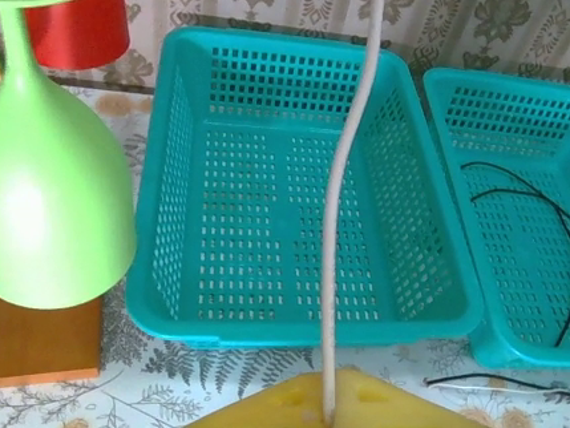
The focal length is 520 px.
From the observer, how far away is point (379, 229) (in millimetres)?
543

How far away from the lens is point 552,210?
609mm

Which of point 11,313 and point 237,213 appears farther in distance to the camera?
point 237,213

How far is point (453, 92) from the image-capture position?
0.589 meters

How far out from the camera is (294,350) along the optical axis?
1.497ft

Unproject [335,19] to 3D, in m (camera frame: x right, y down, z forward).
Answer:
(0.057, -0.219, 0.576)

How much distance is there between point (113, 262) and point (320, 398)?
216 millimetres

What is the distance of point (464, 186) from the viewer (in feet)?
1.518

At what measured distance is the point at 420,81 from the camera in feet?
2.085

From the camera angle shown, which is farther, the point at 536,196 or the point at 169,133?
the point at 536,196

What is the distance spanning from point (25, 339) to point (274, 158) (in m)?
0.304

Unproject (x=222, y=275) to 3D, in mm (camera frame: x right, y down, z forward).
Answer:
(-57, 57, 488)

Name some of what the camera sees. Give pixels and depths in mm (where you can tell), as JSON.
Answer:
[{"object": "red glass", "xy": [80, 21]}, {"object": "thin pale beige-white cable", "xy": [344, 154]}, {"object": "brown wooden board", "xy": [0, 347], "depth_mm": 406}, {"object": "upturned lime-green plastic wine glass", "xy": [40, 209]}]

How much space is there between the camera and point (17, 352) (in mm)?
405

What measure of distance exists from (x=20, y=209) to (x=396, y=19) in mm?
477

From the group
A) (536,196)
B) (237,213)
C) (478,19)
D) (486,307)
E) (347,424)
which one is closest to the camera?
(347,424)

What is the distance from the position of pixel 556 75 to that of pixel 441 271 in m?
0.379

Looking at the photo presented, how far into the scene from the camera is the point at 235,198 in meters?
0.547
